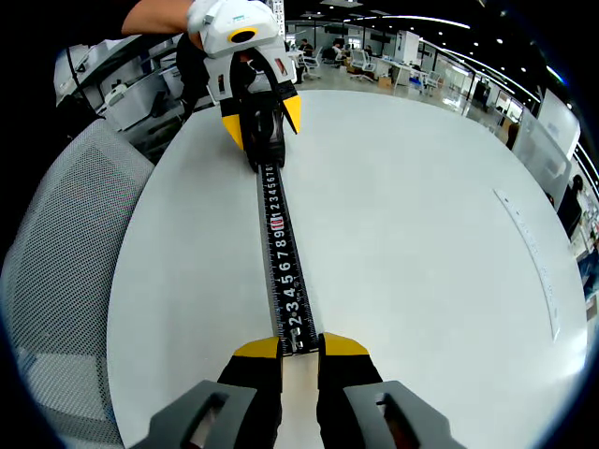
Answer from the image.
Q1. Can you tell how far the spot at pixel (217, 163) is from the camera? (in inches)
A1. 9.3 inches

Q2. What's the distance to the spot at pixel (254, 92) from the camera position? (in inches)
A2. 7.1 inches

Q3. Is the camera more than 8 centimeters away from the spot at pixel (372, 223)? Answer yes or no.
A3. Yes

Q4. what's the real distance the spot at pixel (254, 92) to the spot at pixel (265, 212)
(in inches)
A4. 5.8 inches

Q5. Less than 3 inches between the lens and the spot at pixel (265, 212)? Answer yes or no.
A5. No

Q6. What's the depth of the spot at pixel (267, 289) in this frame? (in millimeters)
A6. 145 millimeters

